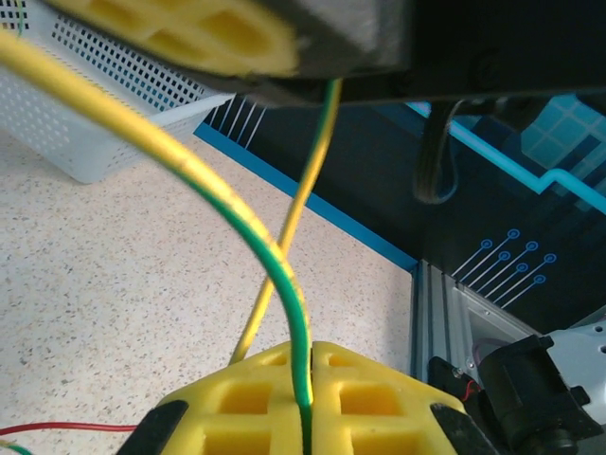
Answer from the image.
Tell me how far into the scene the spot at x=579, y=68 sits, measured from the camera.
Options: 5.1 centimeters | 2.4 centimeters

5.1 centimeters

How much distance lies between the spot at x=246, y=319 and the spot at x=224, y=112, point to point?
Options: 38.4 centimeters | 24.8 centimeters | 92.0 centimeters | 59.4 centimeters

38.4 centimeters

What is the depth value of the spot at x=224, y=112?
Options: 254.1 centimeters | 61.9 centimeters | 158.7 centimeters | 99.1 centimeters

61.9 centimeters

